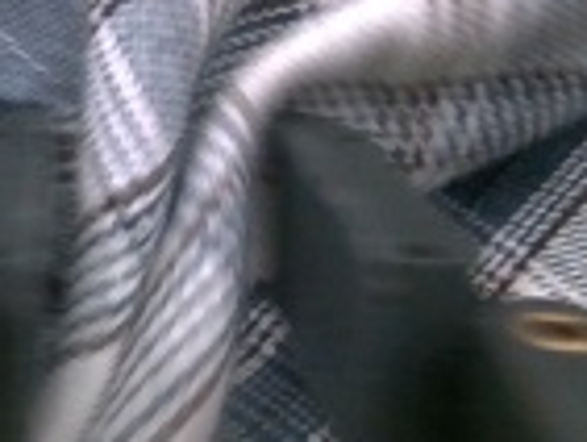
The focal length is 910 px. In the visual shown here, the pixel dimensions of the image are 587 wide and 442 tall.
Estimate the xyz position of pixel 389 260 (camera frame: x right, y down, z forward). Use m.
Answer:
(0.008, 0.003, 0.085)

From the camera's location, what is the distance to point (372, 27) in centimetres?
12.7

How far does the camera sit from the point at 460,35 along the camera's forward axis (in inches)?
5.22

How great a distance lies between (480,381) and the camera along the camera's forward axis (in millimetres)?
83

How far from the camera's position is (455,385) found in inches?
3.47

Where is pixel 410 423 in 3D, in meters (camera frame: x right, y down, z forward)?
(0.010, 0.018, 0.090)

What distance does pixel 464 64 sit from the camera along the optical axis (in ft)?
0.453

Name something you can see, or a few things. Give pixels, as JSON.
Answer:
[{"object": "raised pleat", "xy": [181, 256]}]

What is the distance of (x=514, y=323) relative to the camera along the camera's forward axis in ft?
0.283

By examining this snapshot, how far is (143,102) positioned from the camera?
0.363 ft

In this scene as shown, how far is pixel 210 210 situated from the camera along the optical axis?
10.6 centimetres
